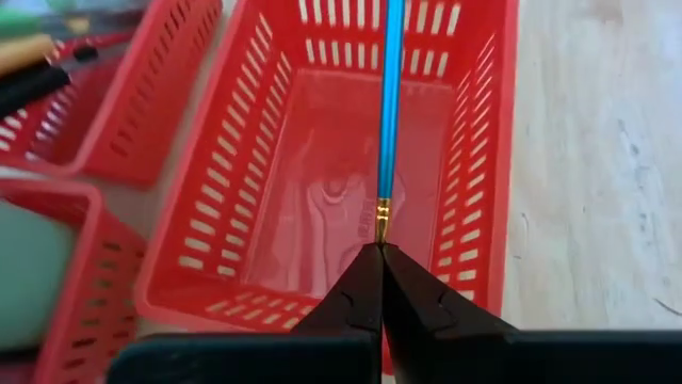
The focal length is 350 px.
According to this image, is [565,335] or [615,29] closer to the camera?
[565,335]

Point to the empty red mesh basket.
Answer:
(320,213)

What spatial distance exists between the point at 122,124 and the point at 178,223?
0.054m

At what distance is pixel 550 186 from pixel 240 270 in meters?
0.155

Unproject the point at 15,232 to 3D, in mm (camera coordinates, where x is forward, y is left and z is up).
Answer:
(110, 106, -12)

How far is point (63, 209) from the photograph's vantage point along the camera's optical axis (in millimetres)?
130

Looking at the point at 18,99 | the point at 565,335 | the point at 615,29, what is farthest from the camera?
the point at 615,29

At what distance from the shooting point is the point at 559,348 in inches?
1.37

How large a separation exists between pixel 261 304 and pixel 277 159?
0.249ft

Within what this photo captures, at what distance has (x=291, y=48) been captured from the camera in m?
0.179

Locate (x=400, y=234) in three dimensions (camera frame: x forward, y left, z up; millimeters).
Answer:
(165, -27, -18)

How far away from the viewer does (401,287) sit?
0.076 meters

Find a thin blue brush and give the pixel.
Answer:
(390,96)

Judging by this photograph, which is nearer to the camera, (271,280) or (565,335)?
(565,335)

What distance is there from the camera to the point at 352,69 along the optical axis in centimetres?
19.0

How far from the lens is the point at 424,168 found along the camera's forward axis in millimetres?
174

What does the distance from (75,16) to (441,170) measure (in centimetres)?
18.5

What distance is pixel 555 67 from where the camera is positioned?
186 mm

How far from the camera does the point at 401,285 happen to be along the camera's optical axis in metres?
0.077
